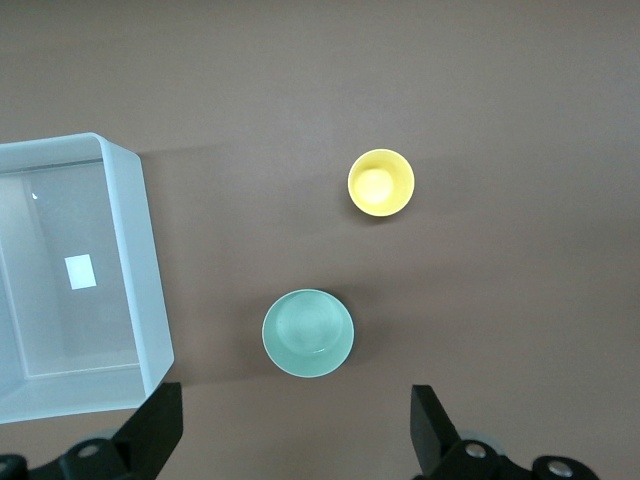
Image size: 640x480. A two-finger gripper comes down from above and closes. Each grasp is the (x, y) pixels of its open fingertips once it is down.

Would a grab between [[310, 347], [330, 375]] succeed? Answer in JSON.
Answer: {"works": true}

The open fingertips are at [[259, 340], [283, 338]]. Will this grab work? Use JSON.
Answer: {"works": true}

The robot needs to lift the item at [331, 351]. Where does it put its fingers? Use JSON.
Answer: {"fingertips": [[335, 333], [359, 336]]}

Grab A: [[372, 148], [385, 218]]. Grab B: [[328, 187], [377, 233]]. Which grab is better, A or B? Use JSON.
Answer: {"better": "A", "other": "slips"}

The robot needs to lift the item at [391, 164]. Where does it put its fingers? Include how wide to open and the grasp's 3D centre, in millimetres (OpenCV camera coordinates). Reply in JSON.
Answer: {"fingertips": [[369, 149], [387, 218]], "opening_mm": 90, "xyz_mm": [70, -77, 492]}

